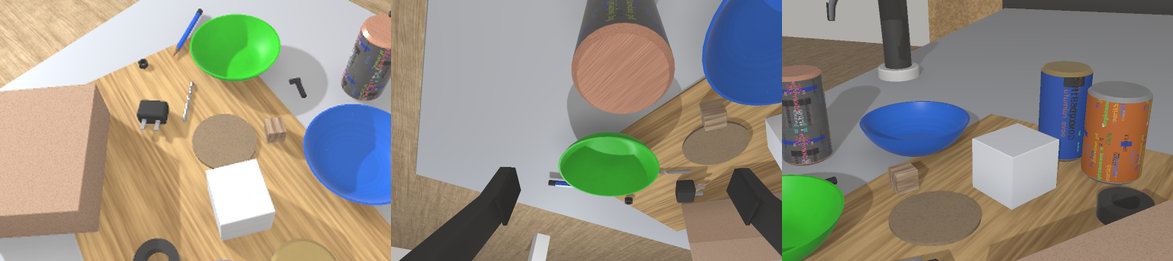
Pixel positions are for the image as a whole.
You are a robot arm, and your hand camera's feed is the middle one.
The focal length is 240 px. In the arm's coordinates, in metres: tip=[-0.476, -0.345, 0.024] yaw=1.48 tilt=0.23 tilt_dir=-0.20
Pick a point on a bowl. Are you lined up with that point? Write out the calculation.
Bowl: at (771, 49)
Spot straight below the gripper: (622, 96)
Gap right in the picture: about 0.165 m
Gap up in the picture: about -0.020 m (measured parallel to the ground, though from here the point appears above the landing spot)
Picture right, in the arm's axes = (cos(yaw), sin(yaw)) = (cos(1.48), sin(1.48)) = (0.091, 0.996)
Picture up, in the arm's axes = (-sin(yaw), cos(yaw)) = (-0.996, 0.091)
Move = gap right * picture right + gap up * picture up = 0.165 * (0.091, 0.996) + (-0.020) * (-0.996, 0.091) = (0.035, 0.163) m
Goal = tip + move = (-0.476, -0.345) + (0.035, 0.163) = (-0.441, -0.182) m
Length of the move = sqrt(0.035^2 + 0.163^2) = 0.167 m
Lined up (within 0.02 m)? 0.167 >= 0.02, so no
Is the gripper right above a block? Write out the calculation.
Block: at (713, 114)
Spot straight below the gripper: (622, 96)
Gap right in the picture: about 0.120 m
Gap up in the picture: about -0.095 m
Picture right, in the arm's axes = (cos(yaw), sin(yaw)) = (cos(1.48), sin(1.48)) = (0.091, 0.996)
Picture up, in the arm's axes = (-sin(yaw), cos(yaw)) = (-0.996, 0.091)
Move = gap right * picture right + gap up * picture up = 0.120 * (0.091, 0.996) + (-0.095) * (-0.996, 0.091) = (0.106, 0.111) m
Goal = tip + move = (-0.476, -0.345) + (0.106, 0.111) = (-0.370, -0.234) m
Length of the move = sqrt(0.106^2 + 0.111^2) = 0.153 m
Lined up (within 0.02 m)? 0.153 >= 0.02, so no
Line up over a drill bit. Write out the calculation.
Drill bit: at (675, 172)
Spot straight below the gripper: (622, 96)
Gap right in the picture: about 0.111 m
Gap up in the picture: about -0.248 m
Picture right, in the arm's axes = (cos(yaw), sin(yaw)) = (cos(1.48), sin(1.48)) = (0.091, 0.996)
Picture up, in the arm's axes = (-sin(yaw), cos(yaw)) = (-0.996, 0.091)
Move = gap right * picture right + gap up * picture up = 0.111 * (0.091, 0.996) + (-0.248) * (-0.996, 0.091) = (0.257, 0.088) m
Goal = tip + move = (-0.476, -0.345) + (0.257, 0.088) = (-0.219, -0.257) m
Length of the move = sqrt(0.257^2 + 0.088^2) = 0.272 m
Lined up before the move (within 0.02 m)? 0.272 >= 0.02, so no
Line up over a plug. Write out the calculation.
Plug: at (687, 191)
Spot straight below the gripper: (622, 96)
Gap right in the picture: about 0.135 m
Gap up in the picture: about -0.277 m
Picture right, in the arm's axes = (cos(yaw), sin(yaw)) = (cos(1.48), sin(1.48)) = (0.091, 0.996)
Picture up, in the arm's axes = (-sin(yaw), cos(yaw)) = (-0.996, 0.091)
Move = gap right * picture right + gap up * picture up = 0.135 * (0.091, 0.996) + (-0.277) * (-0.996, 0.091) = (0.288, 0.109) m
Goal = tip + move = (-0.476, -0.345) + (0.288, 0.109) = (-0.188, -0.236) m
Length of the move = sqrt(0.288^2 + 0.109^2) = 0.308 m
Lined up before the move (within 0.02 m)? 0.308 >= 0.02, so no
